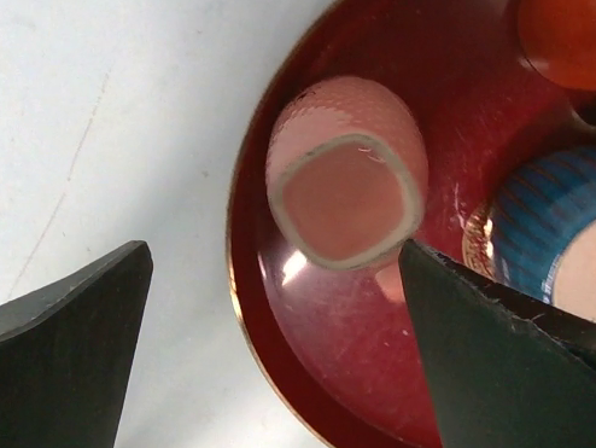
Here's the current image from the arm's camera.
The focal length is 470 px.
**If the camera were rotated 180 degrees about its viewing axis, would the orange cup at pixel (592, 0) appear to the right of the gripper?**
no

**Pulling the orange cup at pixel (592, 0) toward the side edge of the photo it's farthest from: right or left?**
left

